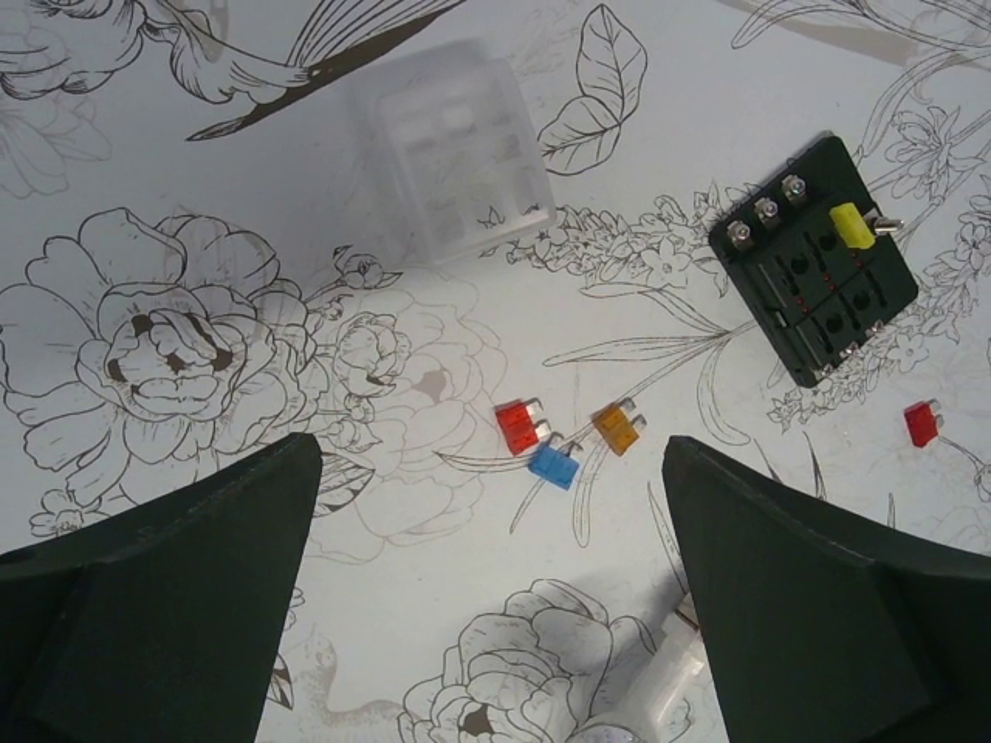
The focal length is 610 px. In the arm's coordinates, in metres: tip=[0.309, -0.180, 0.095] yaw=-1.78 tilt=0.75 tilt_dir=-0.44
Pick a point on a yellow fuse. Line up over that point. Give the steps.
Yellow fuse: pixel (852, 226)
Where the gripper would land: (432, 385)
Error right in the image: about 0.159 m
Error up in the image: about 0.061 m
Image right, in the arm's axes = (cos(yaw), sin(yaw)) = (cos(-1.78), sin(-1.78)) = (-0.208, -0.978)
Image up, in the arm's axes = (-sin(yaw), cos(yaw)) = (0.978, -0.208)
Move = error right * image right + error up * image up = 0.159 * (-0.208, -0.978) + 0.061 * (0.978, -0.208) = (0.027, -0.168) m
Target = tip + move = (0.309, -0.180) + (0.027, -0.168) = (0.336, -0.348) m
Length of the move = sqrt(0.027^2 + (-0.168)^2) = 0.170 m
Lined up to begin with (within 0.02 m)? 0.170 >= 0.02, so no
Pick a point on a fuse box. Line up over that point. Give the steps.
Fuse box: pixel (813, 259)
Where the gripper would land: (432, 385)
Error right in the image: about 0.150 m
Error up in the image: about 0.049 m
Image right, in the arm's axes = (cos(yaw), sin(yaw)) = (cos(-1.78), sin(-1.78)) = (-0.208, -0.978)
Image up, in the arm's axes = (-sin(yaw), cos(yaw)) = (0.978, -0.208)
Move = error right * image right + error up * image up = 0.150 * (-0.208, -0.978) + 0.049 * (0.978, -0.208) = (0.017, -0.157) m
Target = tip + move = (0.309, -0.180) + (0.017, -0.157) = (0.326, -0.337) m
Length of the move = sqrt(0.017^2 + (-0.157)^2) = 0.158 m
Lined up to begin with (within 0.02 m)? 0.158 >= 0.02, so no
